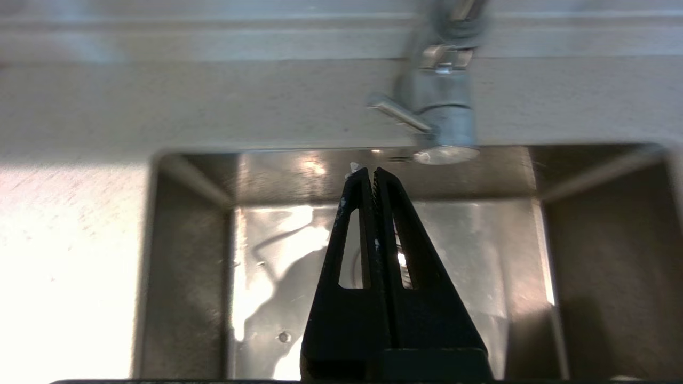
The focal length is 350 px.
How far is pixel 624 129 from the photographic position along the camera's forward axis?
348mm

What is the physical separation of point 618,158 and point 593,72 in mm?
94

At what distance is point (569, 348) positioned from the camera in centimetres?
44.2

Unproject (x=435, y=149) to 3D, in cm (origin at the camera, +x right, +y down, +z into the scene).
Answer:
(6.9, -3.5, 25.7)

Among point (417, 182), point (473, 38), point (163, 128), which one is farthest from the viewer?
point (417, 182)

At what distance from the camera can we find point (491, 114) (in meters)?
0.33

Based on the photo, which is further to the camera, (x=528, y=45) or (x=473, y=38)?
(x=528, y=45)

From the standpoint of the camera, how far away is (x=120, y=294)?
0.940 feet

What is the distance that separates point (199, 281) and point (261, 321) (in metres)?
0.11

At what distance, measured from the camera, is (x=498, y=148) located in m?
0.34

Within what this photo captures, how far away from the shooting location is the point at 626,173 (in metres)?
0.36

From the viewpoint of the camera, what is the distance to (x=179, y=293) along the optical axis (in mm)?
364

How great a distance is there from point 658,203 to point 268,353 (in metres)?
0.47

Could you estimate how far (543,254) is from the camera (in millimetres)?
482

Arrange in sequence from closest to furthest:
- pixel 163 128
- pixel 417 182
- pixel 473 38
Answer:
pixel 473 38
pixel 163 128
pixel 417 182

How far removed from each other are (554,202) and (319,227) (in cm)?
31.5

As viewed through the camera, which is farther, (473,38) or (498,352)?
(498,352)

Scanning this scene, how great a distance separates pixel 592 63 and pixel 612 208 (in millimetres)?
156

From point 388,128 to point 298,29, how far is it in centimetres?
12.3

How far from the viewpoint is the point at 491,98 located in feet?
1.10

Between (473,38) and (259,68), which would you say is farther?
(259,68)

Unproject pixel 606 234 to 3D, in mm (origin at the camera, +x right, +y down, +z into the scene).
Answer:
(291, 42, 381)

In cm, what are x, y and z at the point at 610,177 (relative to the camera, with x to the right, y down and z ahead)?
(29.0, -2.1, 37.4)
